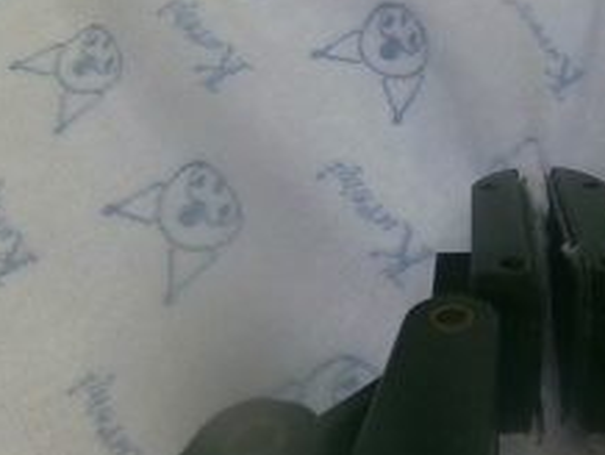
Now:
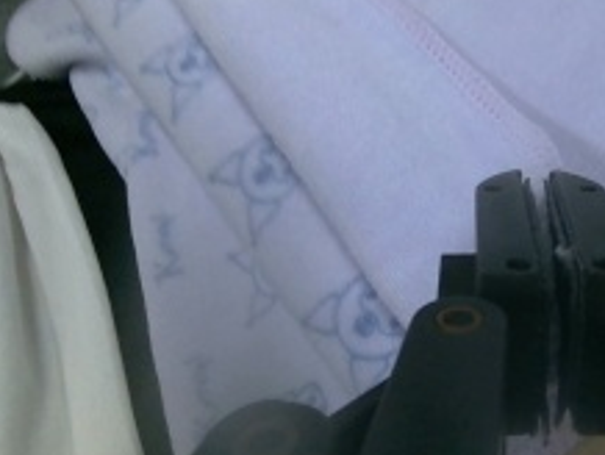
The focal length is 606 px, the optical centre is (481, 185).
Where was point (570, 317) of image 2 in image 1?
on the gripper
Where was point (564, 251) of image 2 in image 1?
on the gripper
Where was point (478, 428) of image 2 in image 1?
on the gripper
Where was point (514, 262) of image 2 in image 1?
on the gripper
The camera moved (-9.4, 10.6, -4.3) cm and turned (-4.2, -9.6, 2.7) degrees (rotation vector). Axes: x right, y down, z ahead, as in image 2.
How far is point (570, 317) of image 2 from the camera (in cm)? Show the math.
In image 1: it moves with the camera, so can't triangulate
Estimated depth ≈ 8.1 cm
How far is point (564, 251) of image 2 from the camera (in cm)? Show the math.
In image 1: it moves with the camera, so can't triangulate
Estimated depth ≈ 8.4 cm
